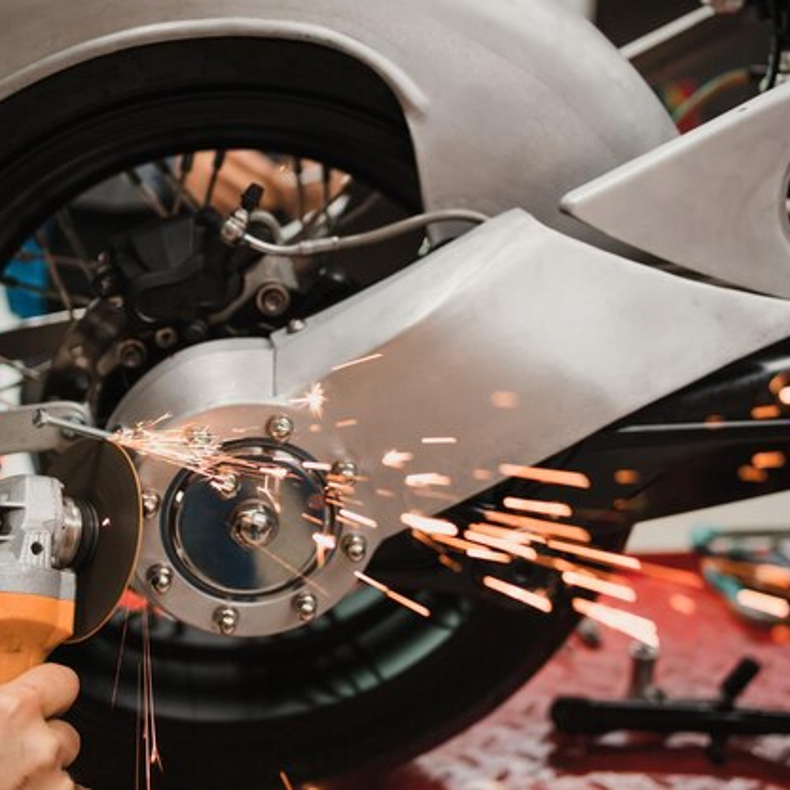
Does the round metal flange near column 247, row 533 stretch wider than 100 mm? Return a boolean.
true
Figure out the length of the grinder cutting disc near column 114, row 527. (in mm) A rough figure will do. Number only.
117
